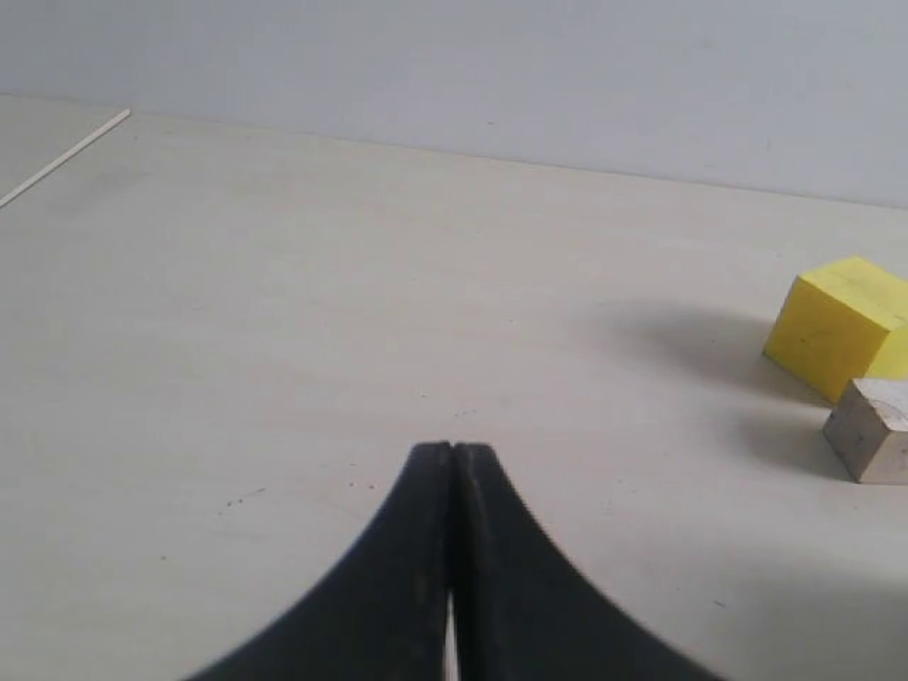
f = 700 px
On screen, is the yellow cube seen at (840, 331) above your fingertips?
Yes.
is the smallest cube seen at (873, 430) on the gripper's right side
yes
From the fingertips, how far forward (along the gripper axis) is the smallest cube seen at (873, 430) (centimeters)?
20.8 centimeters forward.
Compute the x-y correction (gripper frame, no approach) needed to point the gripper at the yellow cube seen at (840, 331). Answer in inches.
In the end effector's frame, pointing the fingers straight at the yellow cube seen at (840, 331) calls for a shift of 8.6 inches to the right and 3.1 inches down.
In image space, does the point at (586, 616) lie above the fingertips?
No.
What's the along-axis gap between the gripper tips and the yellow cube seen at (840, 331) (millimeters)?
Still 267 millimeters.
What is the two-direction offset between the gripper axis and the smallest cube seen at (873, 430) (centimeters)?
The sideways and vertical offset from the gripper's axis to the smallest cube seen at (873, 430) is 20.9 centimeters to the right and 10.9 centimeters down.
